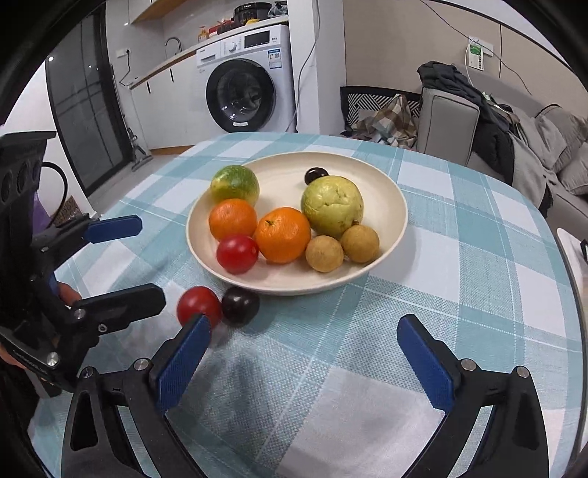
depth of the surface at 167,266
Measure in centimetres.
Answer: approximately 19 centimetres
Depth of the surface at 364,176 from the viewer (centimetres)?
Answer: approximately 23 centimetres
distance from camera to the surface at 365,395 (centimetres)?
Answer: approximately 11 centimetres
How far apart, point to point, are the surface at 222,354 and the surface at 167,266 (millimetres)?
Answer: approximately 109 millimetres
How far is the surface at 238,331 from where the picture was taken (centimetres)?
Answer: approximately 14 centimetres
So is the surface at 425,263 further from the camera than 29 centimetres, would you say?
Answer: no
